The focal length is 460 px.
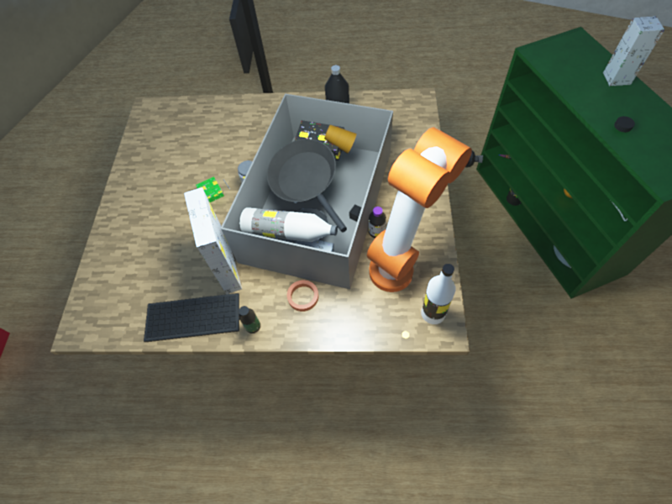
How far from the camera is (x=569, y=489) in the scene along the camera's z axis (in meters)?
1.719

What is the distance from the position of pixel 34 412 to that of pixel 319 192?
1591 millimetres

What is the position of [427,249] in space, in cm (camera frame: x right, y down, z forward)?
(31.1, -1.0, 156.2)

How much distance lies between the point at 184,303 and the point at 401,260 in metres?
0.717

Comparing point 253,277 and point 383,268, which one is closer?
point 383,268

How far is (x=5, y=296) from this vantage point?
2.261 metres

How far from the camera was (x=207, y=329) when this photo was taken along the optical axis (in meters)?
1.440

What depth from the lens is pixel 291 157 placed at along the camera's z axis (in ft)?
5.276

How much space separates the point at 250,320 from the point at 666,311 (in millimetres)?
1859

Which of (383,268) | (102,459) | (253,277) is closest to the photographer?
(383,268)

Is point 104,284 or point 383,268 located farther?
point 104,284

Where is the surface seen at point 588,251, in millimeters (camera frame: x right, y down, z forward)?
(1030, -2, 1867)

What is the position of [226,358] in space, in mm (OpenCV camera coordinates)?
(-490, 475, 2043)

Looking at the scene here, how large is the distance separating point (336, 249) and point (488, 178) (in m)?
1.245

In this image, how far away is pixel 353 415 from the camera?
189.3 centimetres

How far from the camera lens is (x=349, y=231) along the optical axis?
63.41 inches

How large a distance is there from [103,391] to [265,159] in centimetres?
127.2

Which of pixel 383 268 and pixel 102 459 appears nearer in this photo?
pixel 383 268

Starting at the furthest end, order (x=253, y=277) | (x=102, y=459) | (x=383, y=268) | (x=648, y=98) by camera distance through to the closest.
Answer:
(x=102, y=459), (x=648, y=98), (x=253, y=277), (x=383, y=268)

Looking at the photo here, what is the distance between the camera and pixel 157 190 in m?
1.753

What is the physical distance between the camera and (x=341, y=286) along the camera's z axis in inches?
58.91

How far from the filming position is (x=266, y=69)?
103.63 inches

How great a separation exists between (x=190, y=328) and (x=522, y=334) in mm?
1417
